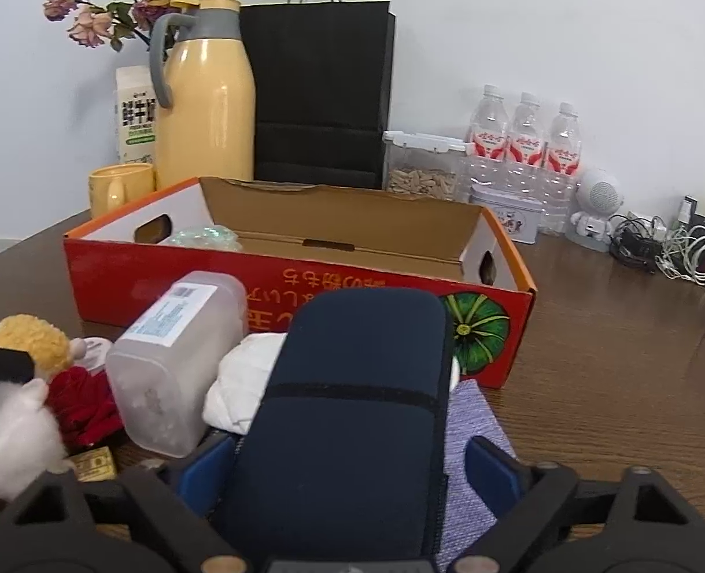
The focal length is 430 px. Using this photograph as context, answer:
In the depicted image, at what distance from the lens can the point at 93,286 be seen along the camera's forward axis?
283 mm

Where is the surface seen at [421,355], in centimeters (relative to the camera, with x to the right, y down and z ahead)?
(2.6, 2.6, 16.2)

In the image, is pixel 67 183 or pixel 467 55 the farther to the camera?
pixel 67 183

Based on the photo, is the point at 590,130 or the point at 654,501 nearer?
the point at 654,501

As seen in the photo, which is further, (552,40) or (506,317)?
(552,40)

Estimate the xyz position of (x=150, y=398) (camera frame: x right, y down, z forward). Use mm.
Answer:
(-93, 49, 177)

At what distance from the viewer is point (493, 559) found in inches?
2.11

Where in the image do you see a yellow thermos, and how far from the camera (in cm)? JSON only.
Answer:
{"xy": [207, 108], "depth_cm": 49.8}

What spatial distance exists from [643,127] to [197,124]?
2.365 feet

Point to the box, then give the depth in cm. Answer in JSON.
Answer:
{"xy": [294, 281], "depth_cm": 25.5}

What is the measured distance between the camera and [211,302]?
0.687ft

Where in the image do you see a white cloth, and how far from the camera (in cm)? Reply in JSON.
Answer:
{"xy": [248, 380], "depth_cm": 19.1}

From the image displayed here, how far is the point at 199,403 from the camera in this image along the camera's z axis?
0.619 feet

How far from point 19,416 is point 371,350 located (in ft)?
0.49

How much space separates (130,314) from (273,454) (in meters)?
0.21

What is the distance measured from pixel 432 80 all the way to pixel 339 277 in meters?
0.56

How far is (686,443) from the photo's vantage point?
221 mm

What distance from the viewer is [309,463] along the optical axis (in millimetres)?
128

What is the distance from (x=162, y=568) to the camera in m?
0.05

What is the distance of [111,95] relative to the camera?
0.76m

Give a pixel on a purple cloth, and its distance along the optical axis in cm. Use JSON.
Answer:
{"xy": [468, 420], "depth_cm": 20.4}

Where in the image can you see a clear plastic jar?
[173, 345]

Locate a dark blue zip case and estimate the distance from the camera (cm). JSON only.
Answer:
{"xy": [352, 397], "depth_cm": 14.6}
